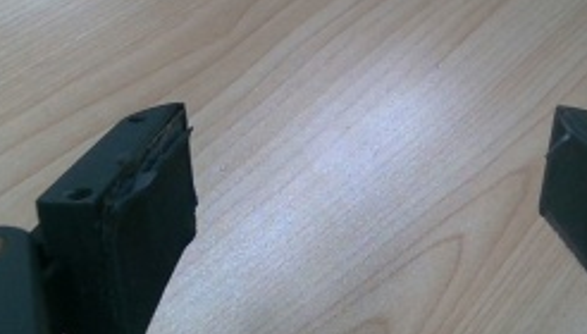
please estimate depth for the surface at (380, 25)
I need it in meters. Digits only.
0.216
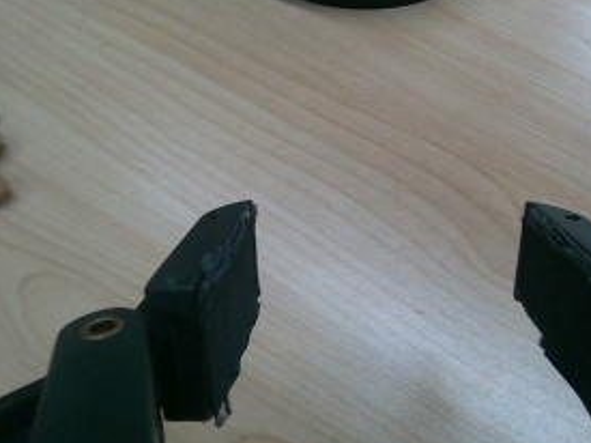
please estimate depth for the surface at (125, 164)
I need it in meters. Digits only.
0.202
